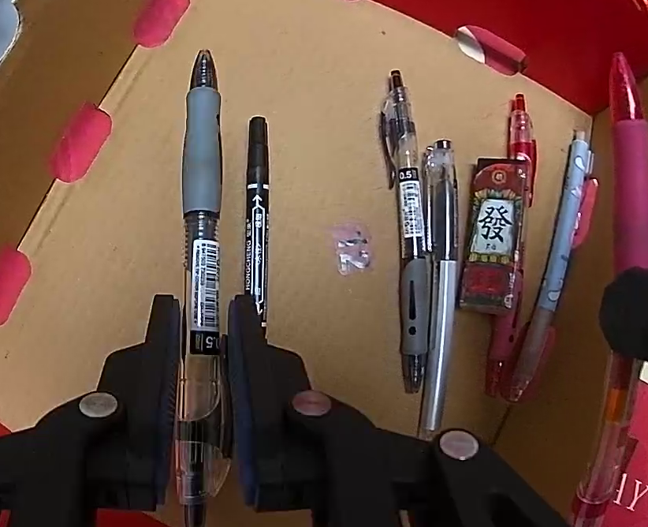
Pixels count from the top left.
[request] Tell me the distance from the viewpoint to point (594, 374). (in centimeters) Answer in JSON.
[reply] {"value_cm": 16.9}
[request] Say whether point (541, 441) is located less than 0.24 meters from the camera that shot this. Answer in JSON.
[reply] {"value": true}
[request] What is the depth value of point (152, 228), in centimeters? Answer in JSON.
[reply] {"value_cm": 20.0}
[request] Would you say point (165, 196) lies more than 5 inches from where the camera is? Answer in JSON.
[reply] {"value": true}
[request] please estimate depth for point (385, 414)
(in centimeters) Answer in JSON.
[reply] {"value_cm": 20.3}
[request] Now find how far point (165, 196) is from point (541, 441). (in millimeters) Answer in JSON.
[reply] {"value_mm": 195}
